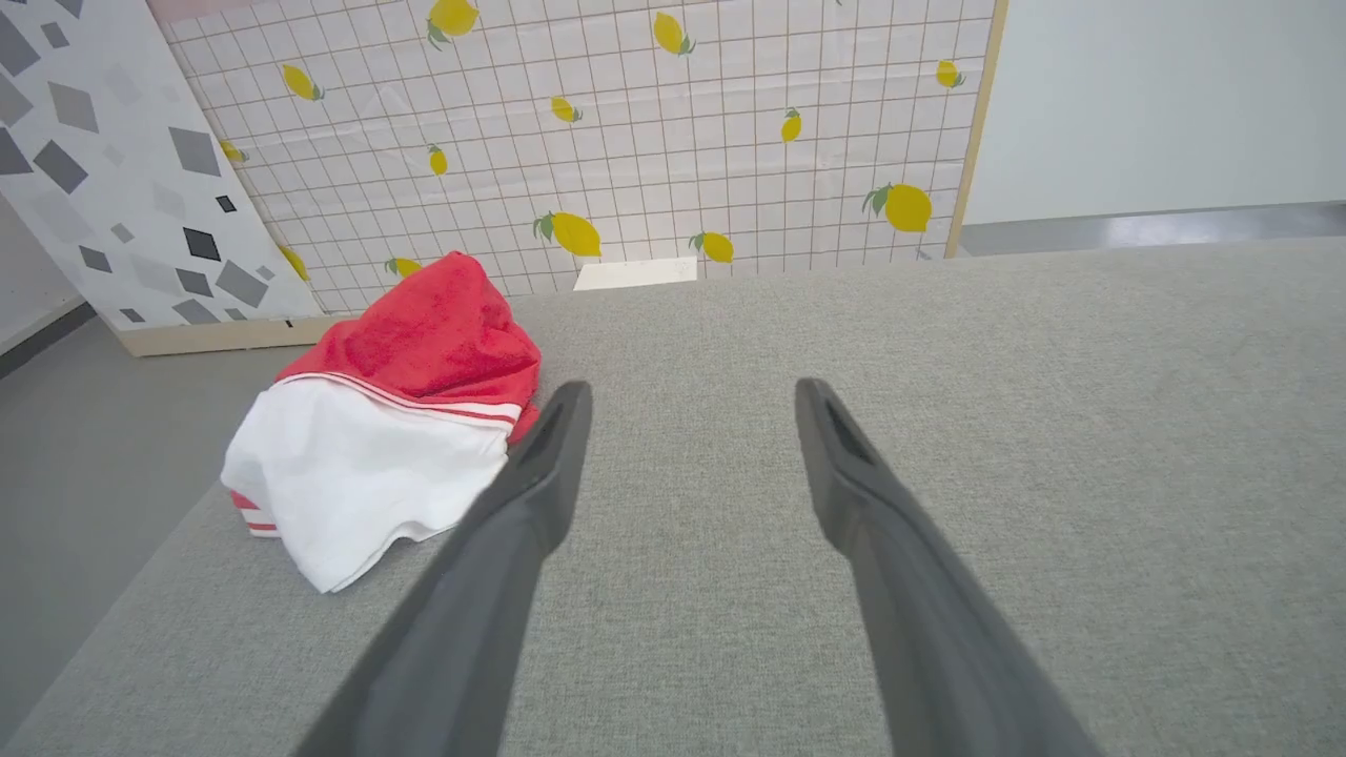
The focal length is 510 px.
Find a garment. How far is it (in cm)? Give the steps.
Location: (366, 448)
Edges: (247, 523), (527, 336)
Span in pixels = sqrt((527 - 247)^2 + (523 - 336)^2) = 337 px
True span ≈ 18.5 cm
Distance = focal length * true span / span in pixels = 510 * 18.5 / 337 = 28.0 cm
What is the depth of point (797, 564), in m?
0.219
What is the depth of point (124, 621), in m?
0.249
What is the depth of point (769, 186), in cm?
88.6
